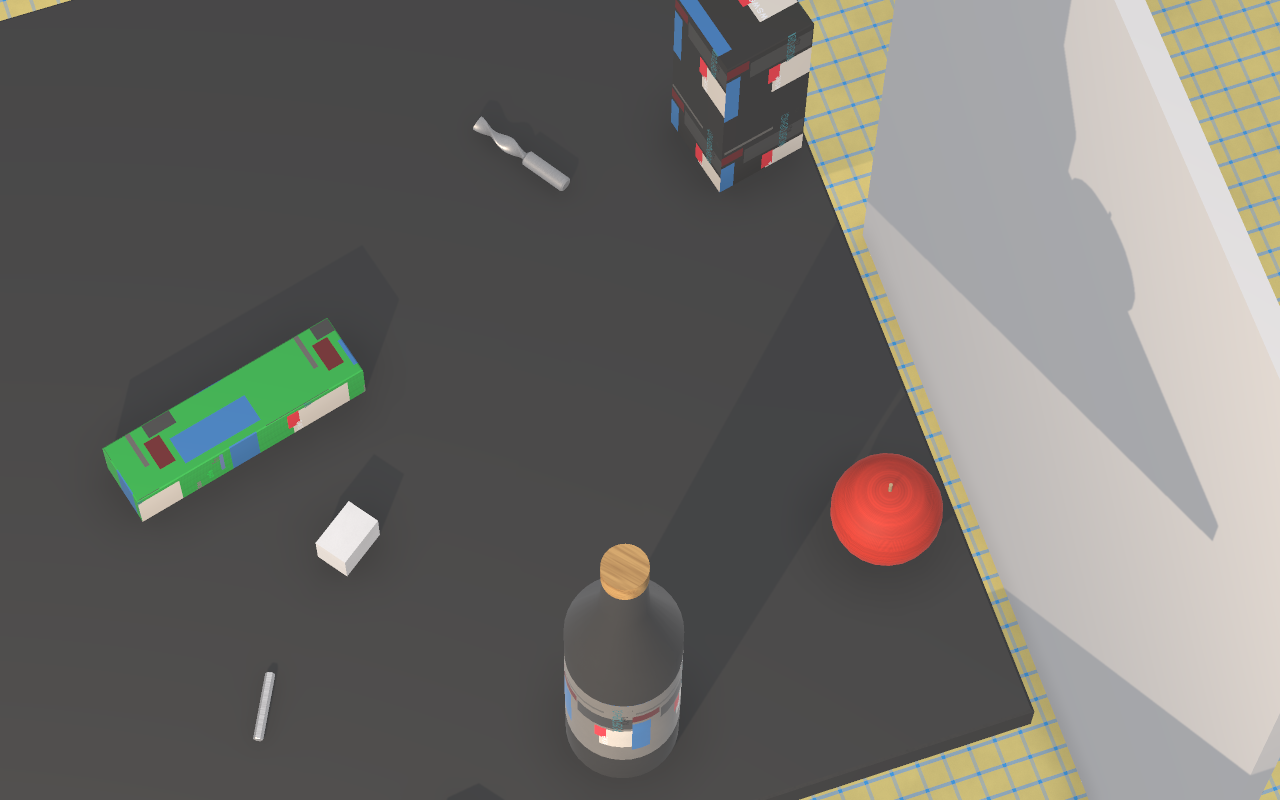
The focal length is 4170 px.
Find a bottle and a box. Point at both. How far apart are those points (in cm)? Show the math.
Bottle: at (623, 668), depth ≈ 259.9 cm
Box: at (740, 83), depth ≈ 280.7 cm
Offset in the image plane ≈ 38.8 cm
Depth offset = 280.7 - 259.9 = 20.8 cm
Straight-line distance = √(offset in the image plane² + depth offset²) = √(38.8² + 20.8²) = 44.0 cm
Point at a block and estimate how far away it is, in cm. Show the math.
Location: (347, 538)
Edges: (328, 563), (366, 514)
Apparent span = √((366 - 328)² + (563 - 514)²) = 62 px
True span ≈ 4.2 cm
Distance from the camera = focal length × true span / apparent span = 4170 × 4.2 / 62 = 282.5 cm
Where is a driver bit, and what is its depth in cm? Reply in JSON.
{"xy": [264, 706], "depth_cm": 279.4}
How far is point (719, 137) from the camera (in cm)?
287.7
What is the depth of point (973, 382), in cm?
363.8
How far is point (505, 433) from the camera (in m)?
2.878
